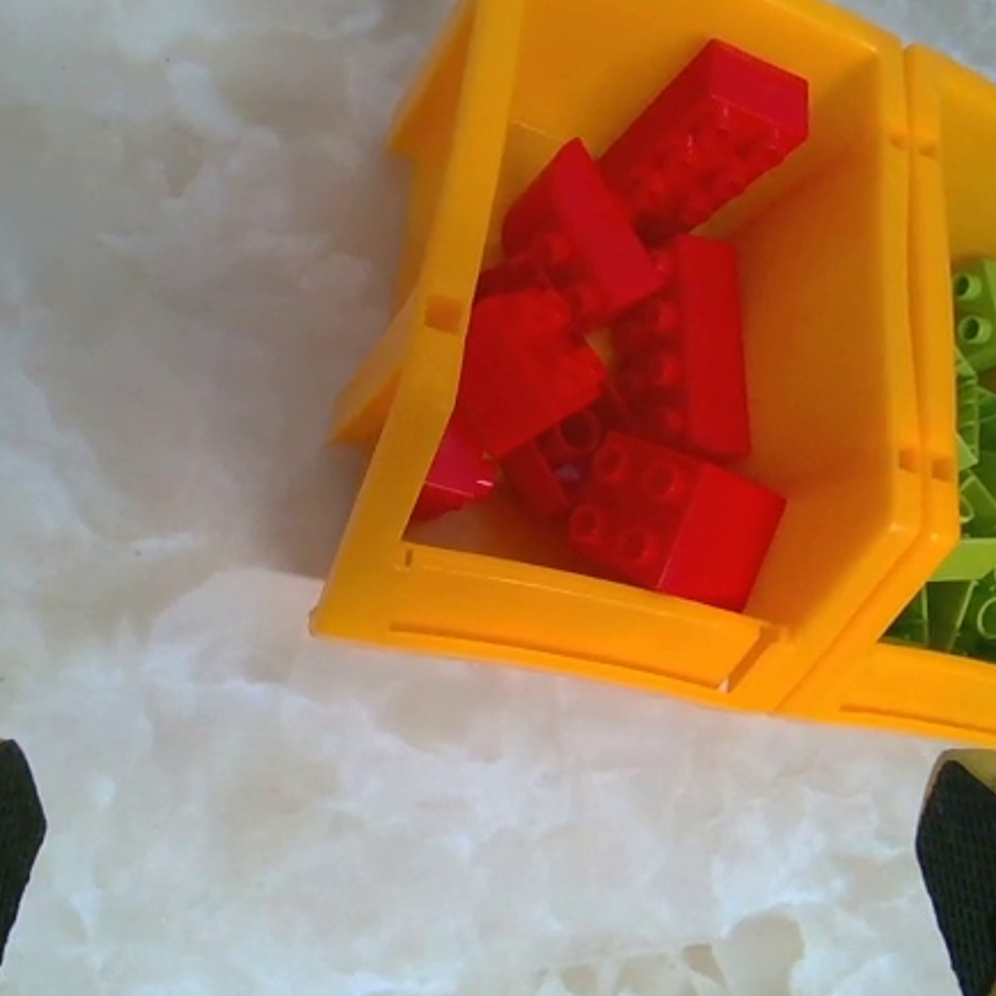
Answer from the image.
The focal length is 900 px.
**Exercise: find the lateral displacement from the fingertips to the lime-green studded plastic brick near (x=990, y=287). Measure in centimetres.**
17.4 centimeters right

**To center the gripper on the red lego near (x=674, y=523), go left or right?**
right

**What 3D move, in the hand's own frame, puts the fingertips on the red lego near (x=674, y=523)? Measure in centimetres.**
4.6 centimeters right, 3.1 centimeters down and 11.0 centimeters forward

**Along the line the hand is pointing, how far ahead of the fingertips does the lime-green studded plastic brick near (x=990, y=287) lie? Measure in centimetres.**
22.9 centimeters

